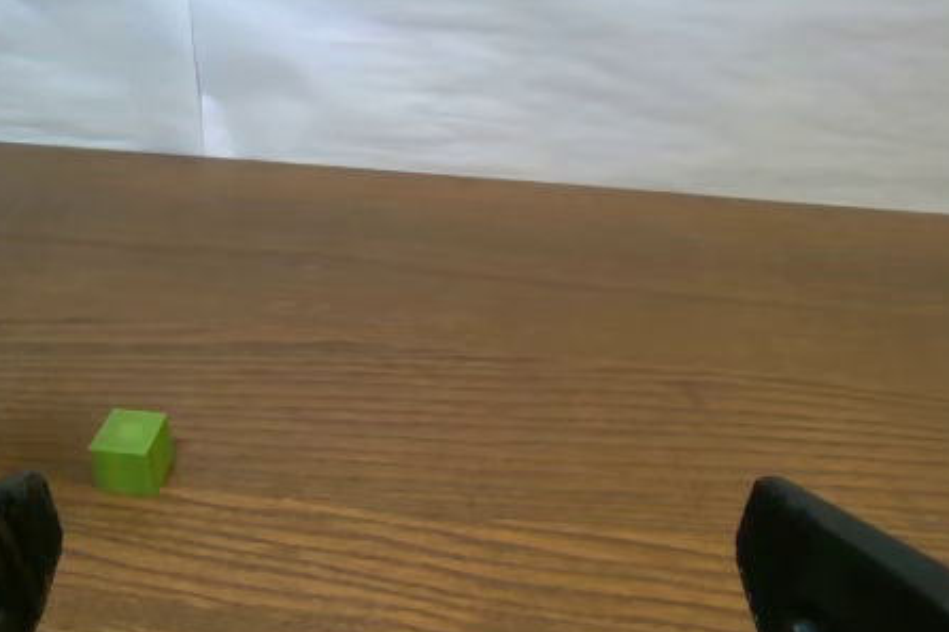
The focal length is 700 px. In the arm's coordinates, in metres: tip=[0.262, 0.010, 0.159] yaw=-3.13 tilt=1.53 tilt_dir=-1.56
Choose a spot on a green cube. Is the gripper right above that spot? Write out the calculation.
Green cube: at (128, 450)
Going straight down, the gripper lands: below the image
Offset right in the image ≈ -0.113 m
Offset up in the image ≈ 0.154 m
Image right, in the arm's axes = (cos(yaw), sin(yaw)) = (cos(-3.13), sin(-3.13)) = (-1.000, -0.012)
Image up, in the arm's axes = (-sin(yaw), cos(yaw)) = (0.012, -1.000)
Move = offset right · image right + offset up · image up = -0.113 · (-1.000, -0.012) + 0.154 · (0.012, -1.000) = (0.115, -0.153) m
New position = tip + move = (0.262, 0.010) + (0.115, -0.153) = (0.377, -0.143) m
Length of the move = √(0.115² + (-0.153)²) = 0.191 m
Lined up (within 0.02 m)? 0.191 ≥ 0.02, so no
